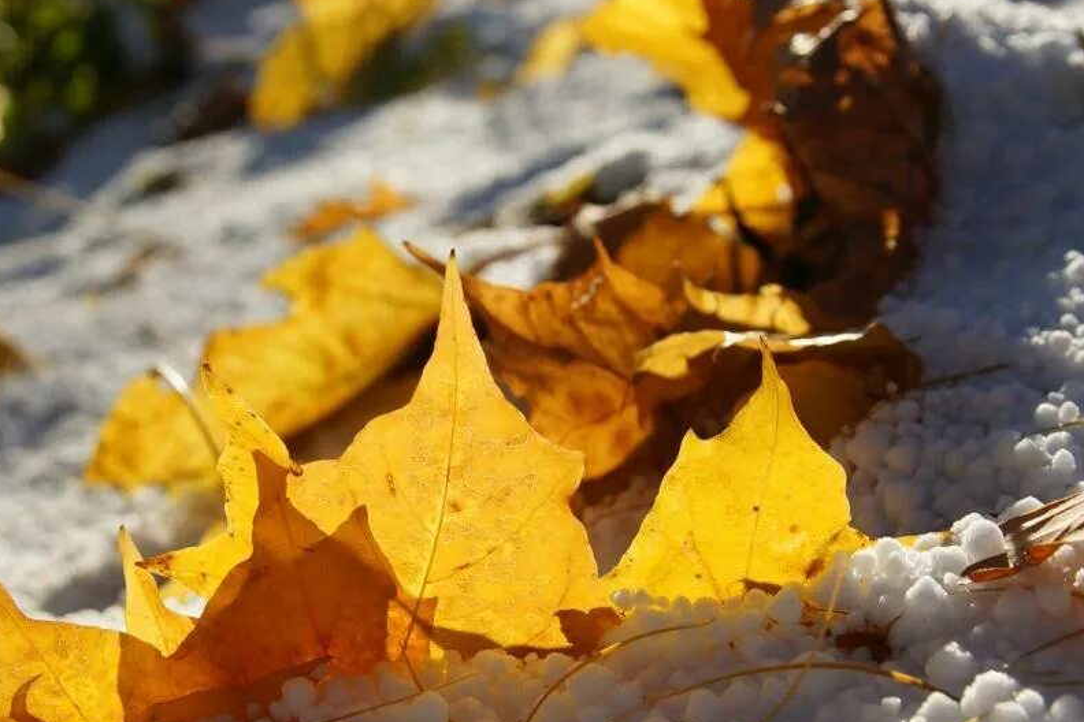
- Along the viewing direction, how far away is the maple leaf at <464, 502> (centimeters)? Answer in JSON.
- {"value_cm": 32.1}
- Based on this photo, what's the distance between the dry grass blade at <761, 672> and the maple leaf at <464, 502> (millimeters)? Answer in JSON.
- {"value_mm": 57}
